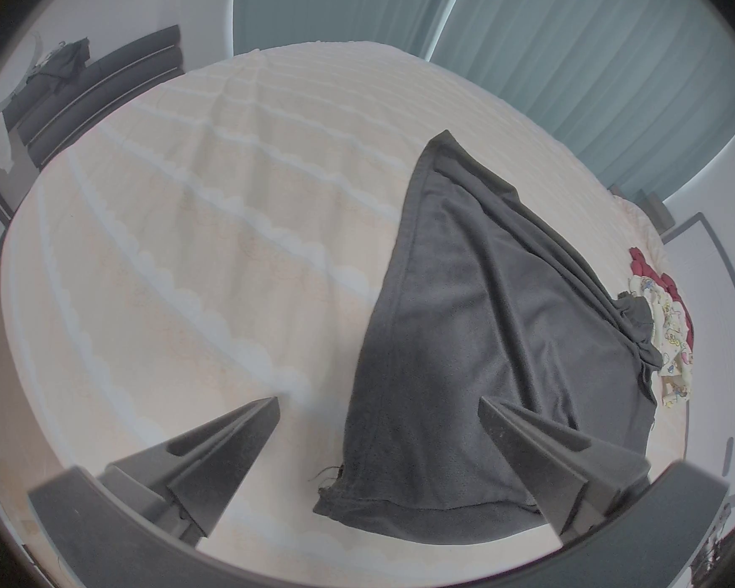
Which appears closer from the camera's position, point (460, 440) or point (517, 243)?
point (460, 440)

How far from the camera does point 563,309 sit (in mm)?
181

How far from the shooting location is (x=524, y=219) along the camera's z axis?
0.209 metres

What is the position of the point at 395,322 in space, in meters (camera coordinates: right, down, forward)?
(0.018, 0.018, 0.135)

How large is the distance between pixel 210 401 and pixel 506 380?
0.194 m

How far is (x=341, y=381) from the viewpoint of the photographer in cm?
11.9

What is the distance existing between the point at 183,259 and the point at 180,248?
11mm

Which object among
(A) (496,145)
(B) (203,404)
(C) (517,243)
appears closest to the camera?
(B) (203,404)

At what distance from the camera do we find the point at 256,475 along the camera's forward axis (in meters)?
0.087

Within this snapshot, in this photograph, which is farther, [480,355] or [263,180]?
[263,180]

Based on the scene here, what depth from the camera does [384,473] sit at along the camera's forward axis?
9.6 cm

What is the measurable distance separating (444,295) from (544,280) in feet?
0.446

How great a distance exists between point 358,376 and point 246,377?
62 mm

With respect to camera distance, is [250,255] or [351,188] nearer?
[250,255]

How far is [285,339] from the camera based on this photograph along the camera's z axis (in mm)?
121

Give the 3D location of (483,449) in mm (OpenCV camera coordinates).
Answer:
(76, 103, 113)

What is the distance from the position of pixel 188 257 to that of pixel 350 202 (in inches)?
5.14

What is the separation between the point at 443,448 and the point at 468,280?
12.2 centimetres

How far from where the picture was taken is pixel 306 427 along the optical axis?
10.4cm

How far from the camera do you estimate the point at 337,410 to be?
0.365ft

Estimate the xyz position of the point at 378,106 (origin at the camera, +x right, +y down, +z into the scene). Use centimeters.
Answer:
(1.4, -29.4, 27.4)

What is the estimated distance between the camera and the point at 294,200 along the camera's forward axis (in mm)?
162

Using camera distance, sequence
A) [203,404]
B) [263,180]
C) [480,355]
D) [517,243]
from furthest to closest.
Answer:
[517,243]
[263,180]
[480,355]
[203,404]
